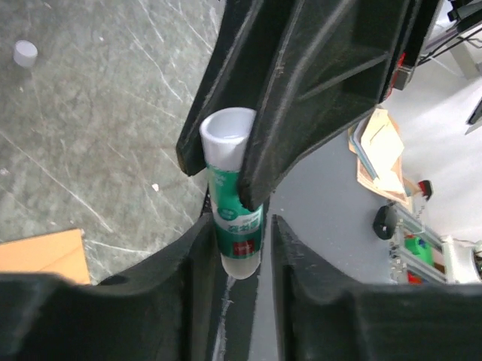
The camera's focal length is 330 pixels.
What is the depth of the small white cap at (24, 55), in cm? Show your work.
Actual size ~ 2.8 cm
Edges: (21, 66), (28, 42)
Size in pixels = sqrt((28 - 21)**2 + (66 - 42)**2) = 25 px
Distance from the camera = focal length * actual size / size in pixels = 330 * 2.8 / 25 = 37.0 cm
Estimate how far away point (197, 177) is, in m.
0.478
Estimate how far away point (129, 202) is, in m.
0.399
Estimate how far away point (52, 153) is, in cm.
35.8
